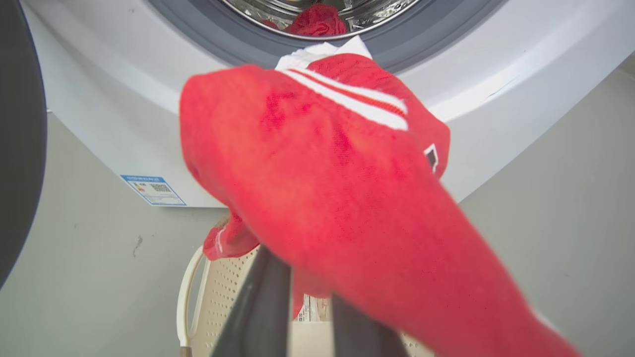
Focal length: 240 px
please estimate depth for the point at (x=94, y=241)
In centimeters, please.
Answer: I'd say 46.2 cm.
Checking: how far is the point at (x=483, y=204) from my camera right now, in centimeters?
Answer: I'd say 55.8 cm.
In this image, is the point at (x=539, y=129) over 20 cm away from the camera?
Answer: Yes.
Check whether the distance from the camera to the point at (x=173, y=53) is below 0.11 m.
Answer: No.
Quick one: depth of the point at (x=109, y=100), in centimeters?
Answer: 26.1 cm from the camera.
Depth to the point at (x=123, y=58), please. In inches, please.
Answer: Close to 9.4 in.
